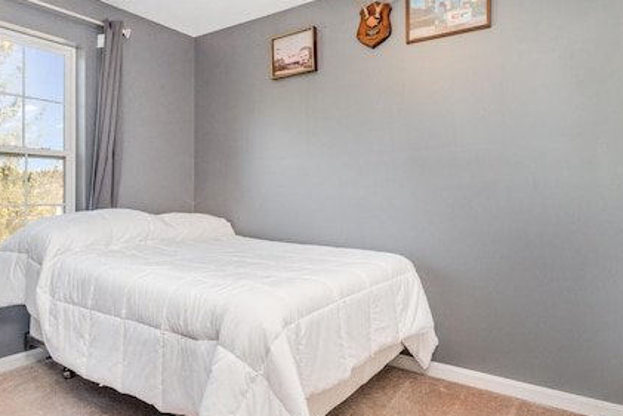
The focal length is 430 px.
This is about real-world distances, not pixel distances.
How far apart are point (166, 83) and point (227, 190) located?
1.03 m

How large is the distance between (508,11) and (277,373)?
2.23 m

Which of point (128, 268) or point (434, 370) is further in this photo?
point (434, 370)

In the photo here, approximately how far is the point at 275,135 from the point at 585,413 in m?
2.54

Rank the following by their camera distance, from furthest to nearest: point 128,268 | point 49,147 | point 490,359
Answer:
point 49,147 > point 490,359 > point 128,268

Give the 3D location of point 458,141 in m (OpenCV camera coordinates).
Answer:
(0.86, -0.39, 2.53)

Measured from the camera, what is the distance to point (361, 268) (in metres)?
2.08

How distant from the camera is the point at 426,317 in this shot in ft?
7.70

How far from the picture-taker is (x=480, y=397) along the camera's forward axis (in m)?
2.34

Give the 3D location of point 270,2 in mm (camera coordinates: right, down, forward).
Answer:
(-308, -1507, 3118)

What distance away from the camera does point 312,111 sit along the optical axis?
3095mm

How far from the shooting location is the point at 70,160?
2985 millimetres

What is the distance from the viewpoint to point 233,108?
3.54 m

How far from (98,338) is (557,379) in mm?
2290

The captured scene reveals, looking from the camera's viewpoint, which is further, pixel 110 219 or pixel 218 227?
pixel 218 227

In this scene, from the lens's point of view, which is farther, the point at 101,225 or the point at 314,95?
the point at 314,95

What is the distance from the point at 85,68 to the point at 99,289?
182 cm

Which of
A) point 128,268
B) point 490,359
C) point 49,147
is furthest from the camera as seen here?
point 49,147

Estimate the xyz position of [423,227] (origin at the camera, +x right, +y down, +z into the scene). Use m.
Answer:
(0.69, 0.12, 2.63)

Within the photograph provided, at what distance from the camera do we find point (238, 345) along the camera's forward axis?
142cm

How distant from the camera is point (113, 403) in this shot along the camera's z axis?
2191mm

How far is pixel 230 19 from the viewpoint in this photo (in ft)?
11.3

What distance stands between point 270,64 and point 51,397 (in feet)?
8.57
